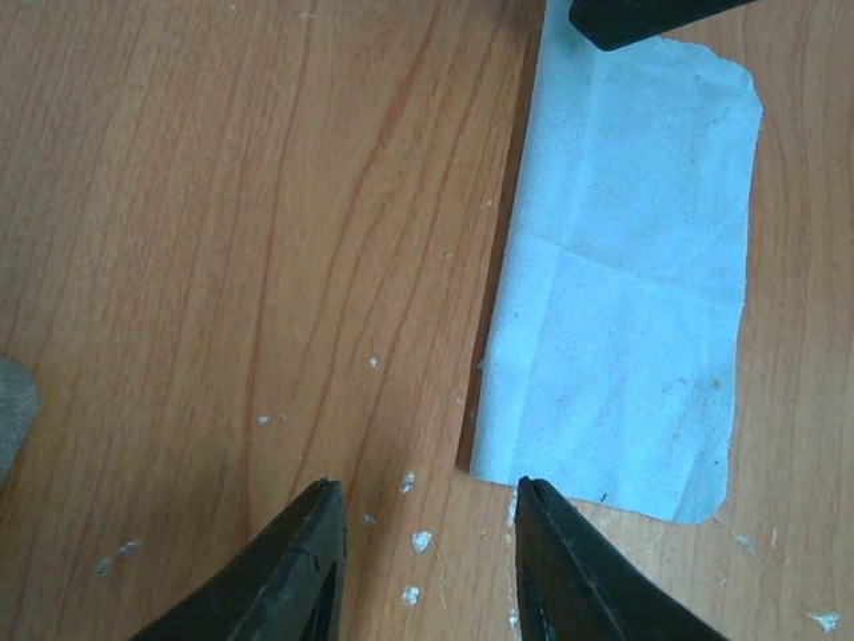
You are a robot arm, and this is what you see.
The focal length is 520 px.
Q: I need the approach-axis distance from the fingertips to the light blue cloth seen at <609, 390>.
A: 44 mm.
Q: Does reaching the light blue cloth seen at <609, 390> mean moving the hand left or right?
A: Right.
